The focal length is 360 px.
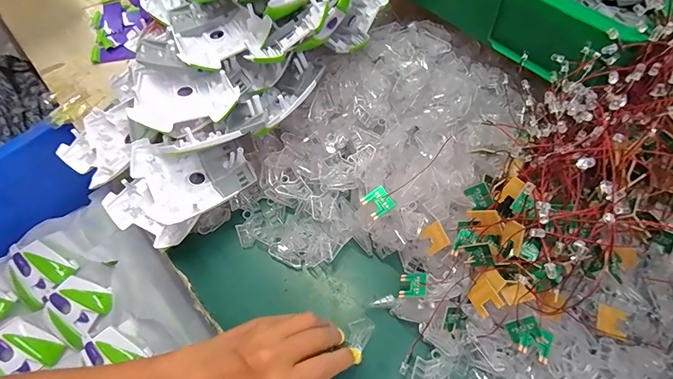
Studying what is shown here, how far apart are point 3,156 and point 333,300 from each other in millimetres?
525

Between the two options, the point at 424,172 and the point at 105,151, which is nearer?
the point at 424,172

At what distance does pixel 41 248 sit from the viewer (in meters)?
0.591

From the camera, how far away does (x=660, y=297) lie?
1.100 ft

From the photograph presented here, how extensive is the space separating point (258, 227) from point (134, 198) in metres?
0.144

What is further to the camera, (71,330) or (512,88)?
(71,330)

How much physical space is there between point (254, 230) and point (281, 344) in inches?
5.71

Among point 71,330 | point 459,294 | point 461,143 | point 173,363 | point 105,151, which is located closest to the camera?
point 173,363

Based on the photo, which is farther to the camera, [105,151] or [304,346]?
[105,151]

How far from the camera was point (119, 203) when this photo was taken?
39.5 cm

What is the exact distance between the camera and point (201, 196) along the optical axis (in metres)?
0.378

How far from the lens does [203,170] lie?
1.290 feet

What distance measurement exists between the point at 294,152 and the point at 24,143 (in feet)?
1.391

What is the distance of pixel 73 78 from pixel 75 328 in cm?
36.7

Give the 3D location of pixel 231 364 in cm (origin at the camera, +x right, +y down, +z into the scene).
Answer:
(-7.9, 13.3, 27.4)

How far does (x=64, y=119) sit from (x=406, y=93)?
0.445m

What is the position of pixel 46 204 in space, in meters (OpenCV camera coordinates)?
(-0.494, 0.025, 0.617)

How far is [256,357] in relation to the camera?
0.273 m

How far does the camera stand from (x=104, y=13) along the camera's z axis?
551 millimetres

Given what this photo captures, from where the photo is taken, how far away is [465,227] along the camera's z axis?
326 mm

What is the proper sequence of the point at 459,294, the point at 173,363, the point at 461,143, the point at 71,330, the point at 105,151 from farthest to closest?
1. the point at 71,330
2. the point at 105,151
3. the point at 461,143
4. the point at 459,294
5. the point at 173,363

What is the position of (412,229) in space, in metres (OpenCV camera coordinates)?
(0.072, 0.038, 0.340)

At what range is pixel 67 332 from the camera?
54.4cm
